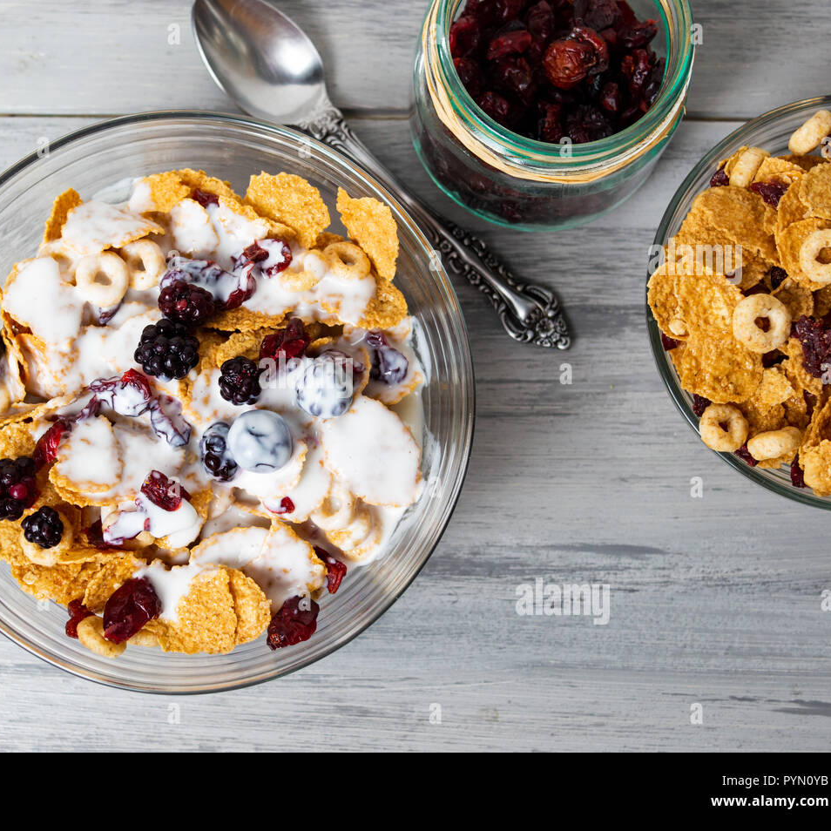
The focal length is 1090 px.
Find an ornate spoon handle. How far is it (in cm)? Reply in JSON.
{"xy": [459, 246], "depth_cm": 29.7}
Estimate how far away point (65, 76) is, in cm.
30.8
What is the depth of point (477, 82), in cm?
26.4
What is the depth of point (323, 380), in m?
0.25
